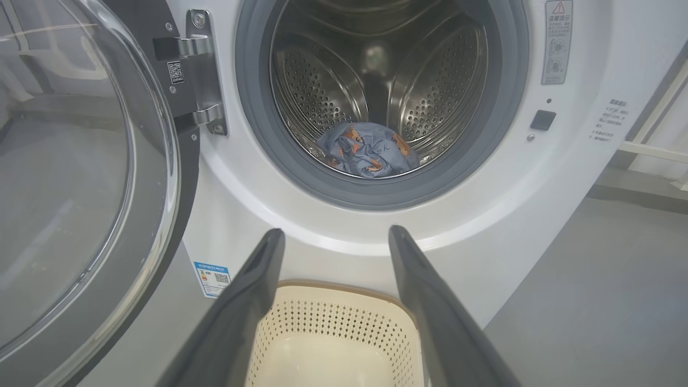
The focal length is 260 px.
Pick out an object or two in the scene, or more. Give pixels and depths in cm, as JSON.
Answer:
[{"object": "steel drum", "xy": [377, 80], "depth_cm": 61.0}, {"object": "basket", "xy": [332, 339], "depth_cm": 50.5}, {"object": "metal hinge", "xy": [207, 69], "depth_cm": 29.0}, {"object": "clothes", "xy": [368, 151], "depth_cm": 44.4}]

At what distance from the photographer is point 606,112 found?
0.268 meters

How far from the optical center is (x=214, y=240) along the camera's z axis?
43.6 cm

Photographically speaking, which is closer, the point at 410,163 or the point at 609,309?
the point at 410,163

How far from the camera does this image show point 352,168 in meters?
0.444

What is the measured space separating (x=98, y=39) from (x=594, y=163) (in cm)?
48.1

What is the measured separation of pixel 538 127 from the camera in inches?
11.82

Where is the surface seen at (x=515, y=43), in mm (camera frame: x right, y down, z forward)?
(171, -143, 255)

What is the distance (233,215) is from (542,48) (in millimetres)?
433

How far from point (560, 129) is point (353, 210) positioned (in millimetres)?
273

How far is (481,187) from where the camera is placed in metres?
0.350

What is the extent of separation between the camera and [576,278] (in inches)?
27.50

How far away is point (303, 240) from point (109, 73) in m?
0.304

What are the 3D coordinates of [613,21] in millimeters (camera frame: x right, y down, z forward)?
(248, -153, 226)

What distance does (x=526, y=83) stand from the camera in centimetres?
27.9

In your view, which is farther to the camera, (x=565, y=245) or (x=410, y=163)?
(x=565, y=245)

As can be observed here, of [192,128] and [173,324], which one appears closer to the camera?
[192,128]

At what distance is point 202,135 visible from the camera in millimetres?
340
